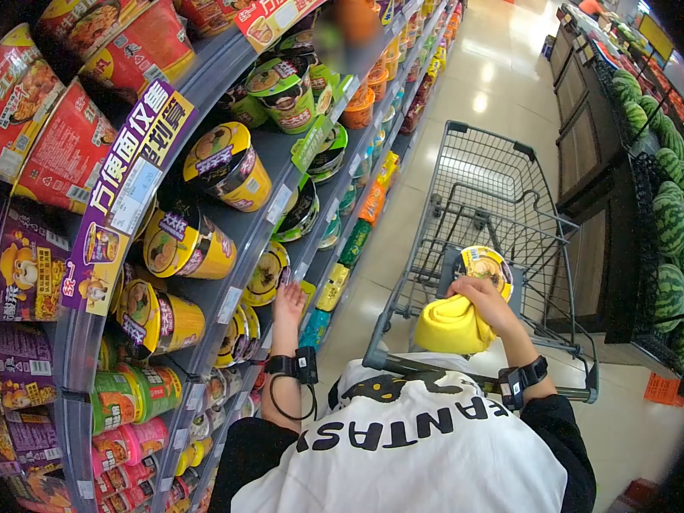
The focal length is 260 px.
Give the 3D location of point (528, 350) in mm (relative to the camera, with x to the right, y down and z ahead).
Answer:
(280, 139, 302)

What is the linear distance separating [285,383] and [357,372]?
155 mm

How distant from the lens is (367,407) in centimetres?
26.1

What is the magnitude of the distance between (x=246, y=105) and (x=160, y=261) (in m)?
0.347

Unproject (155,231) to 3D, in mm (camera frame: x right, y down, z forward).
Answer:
(-281, -39, 323)

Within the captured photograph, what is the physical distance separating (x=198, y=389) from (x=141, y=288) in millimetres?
245

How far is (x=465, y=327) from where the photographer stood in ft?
1.114

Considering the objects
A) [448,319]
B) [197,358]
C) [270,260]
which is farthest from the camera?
[270,260]

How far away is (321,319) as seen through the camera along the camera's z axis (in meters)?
1.084

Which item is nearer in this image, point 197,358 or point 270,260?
point 197,358

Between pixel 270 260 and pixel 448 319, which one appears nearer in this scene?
pixel 448 319

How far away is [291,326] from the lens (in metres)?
0.514

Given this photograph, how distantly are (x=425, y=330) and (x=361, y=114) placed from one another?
67.8 cm

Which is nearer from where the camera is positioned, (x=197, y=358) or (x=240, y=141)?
(x=240, y=141)

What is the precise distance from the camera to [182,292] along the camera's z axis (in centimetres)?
45.2

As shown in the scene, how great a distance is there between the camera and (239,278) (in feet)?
1.483

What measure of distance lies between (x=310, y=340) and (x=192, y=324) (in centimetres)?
74.9

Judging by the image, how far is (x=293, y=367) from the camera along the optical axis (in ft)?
1.458

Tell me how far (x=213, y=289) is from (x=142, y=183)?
26.2 centimetres

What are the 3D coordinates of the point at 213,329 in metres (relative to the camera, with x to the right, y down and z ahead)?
(-0.234, 0.133, 0.426)

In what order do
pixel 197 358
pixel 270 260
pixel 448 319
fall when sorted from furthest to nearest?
pixel 270 260 → pixel 197 358 → pixel 448 319

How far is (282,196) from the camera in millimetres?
482

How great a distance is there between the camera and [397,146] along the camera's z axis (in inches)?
51.85
